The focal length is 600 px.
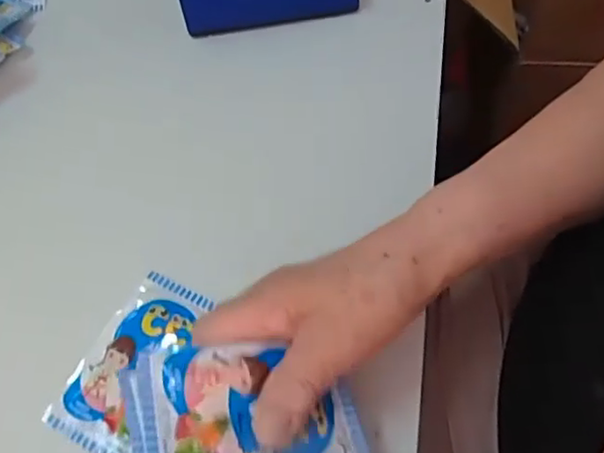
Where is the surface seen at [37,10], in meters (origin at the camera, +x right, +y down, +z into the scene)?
(-0.248, -0.203, 0.533)

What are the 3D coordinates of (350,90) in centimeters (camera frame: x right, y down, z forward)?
(4.3, -12.3, 52.5)

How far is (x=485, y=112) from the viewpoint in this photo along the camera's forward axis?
0.938 metres

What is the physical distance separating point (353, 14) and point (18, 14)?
306mm

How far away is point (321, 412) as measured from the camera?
30.9 cm

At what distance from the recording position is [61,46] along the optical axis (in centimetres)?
52.6

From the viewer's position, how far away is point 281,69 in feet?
1.710

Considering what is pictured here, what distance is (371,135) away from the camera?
21.24 inches

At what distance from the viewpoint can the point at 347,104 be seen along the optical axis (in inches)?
20.87

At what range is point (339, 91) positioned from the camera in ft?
1.725

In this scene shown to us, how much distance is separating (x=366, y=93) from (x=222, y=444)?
13.16 inches

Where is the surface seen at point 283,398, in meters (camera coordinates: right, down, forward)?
(-0.009, 0.075, 0.291)

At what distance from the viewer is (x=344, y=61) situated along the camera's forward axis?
515 mm

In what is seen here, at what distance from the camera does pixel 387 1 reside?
51.1 centimetres

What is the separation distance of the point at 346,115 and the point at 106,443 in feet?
1.043

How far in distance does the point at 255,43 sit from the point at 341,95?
0.291 feet

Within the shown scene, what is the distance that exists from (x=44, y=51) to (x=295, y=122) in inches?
9.23
